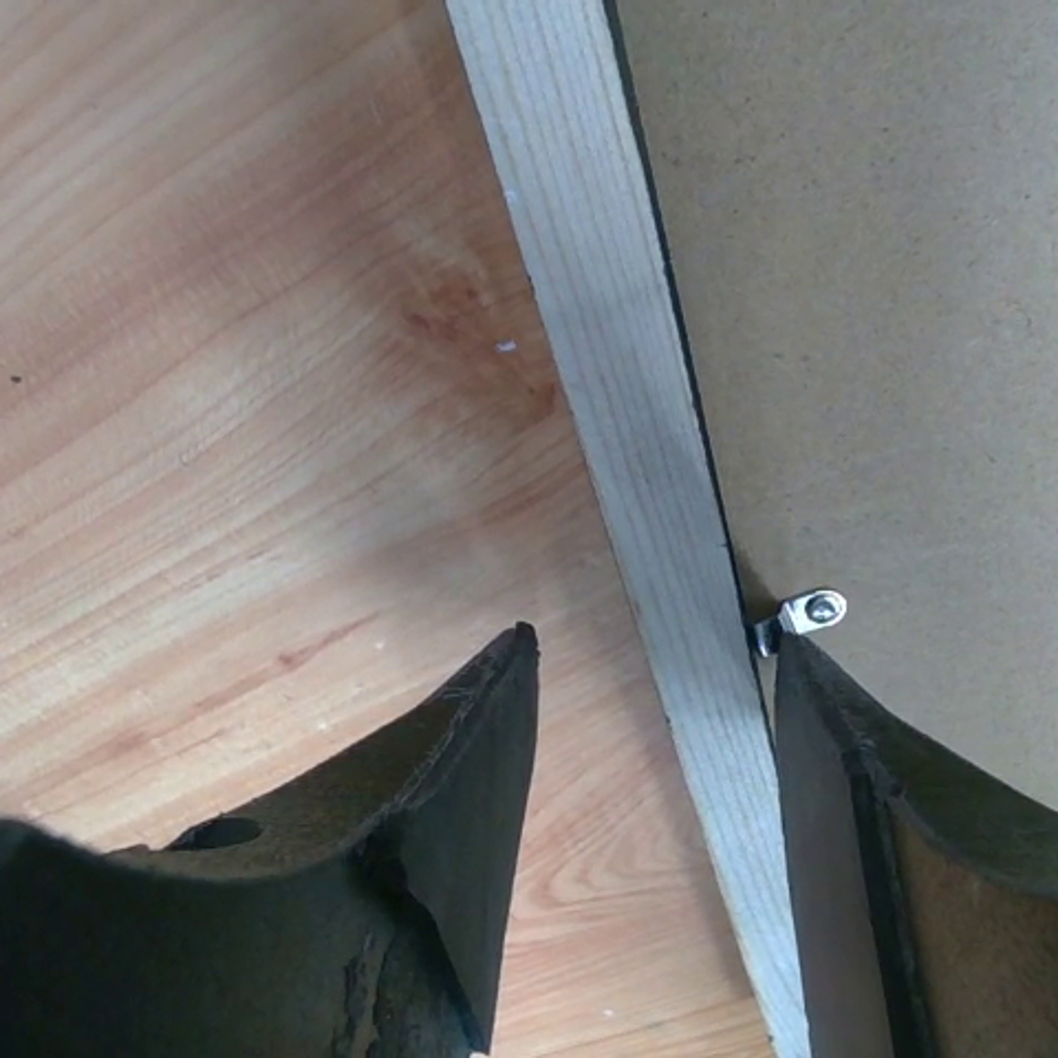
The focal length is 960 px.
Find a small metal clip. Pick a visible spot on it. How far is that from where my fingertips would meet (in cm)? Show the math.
Where the fingertips would meet: pixel (654, 649), depth ≈ 14.9 cm
Small metal clip: pixel (812, 611), depth ≈ 15.5 cm
Ahead = object depth - fingertip depth = 15.5 - 14.9 = 0.6 cm
Right of the fingertips ≈ 2.6 cm
Down from the fingertips ≈ -0.5 cm
Total distance = √(ahead² + right² + down²) = √(0.6² + 2.6² + (-0.5)²) = 2.7 cm
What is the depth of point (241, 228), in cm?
12.1
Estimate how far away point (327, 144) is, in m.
0.116
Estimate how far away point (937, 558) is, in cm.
15.1
